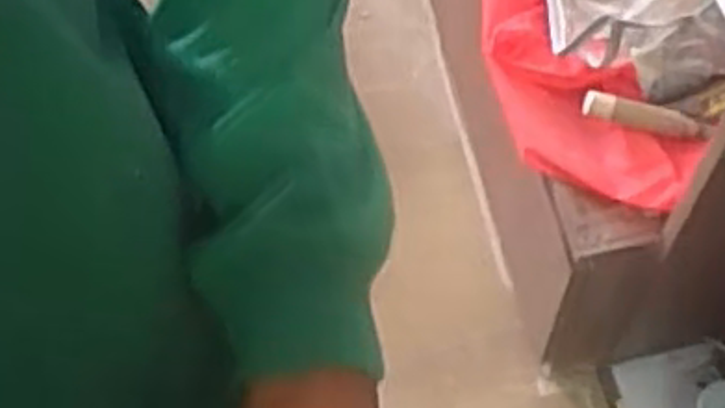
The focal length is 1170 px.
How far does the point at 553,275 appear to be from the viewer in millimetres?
1586

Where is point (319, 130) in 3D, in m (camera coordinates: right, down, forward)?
(-0.014, -0.025, 0.397)

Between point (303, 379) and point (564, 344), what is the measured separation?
1.221 meters

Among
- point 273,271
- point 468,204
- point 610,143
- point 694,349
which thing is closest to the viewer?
point 273,271

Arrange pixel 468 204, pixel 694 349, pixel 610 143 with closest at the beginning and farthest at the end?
pixel 610 143 < pixel 694 349 < pixel 468 204

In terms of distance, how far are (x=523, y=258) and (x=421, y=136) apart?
0.809 feet

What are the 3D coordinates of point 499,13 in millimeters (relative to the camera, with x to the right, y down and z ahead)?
(151, -210, 1288)

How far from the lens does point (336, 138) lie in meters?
0.399

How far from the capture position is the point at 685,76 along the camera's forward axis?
1.236 m

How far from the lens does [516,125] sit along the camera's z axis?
125.2cm

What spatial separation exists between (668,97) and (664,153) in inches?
3.28

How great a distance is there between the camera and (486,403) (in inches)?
61.34

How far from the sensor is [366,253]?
39.2 centimetres

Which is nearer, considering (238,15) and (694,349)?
(238,15)

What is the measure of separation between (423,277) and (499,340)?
143 millimetres

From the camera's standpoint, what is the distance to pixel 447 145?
170.3 cm

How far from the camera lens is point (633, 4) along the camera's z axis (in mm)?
1240

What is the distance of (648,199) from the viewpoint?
3.868 feet

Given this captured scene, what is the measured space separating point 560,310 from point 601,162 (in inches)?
16.01

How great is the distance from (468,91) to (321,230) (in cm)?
134.5

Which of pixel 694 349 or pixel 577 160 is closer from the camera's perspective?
pixel 577 160

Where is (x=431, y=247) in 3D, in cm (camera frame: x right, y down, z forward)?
(9.7, 6.2, 165.9)
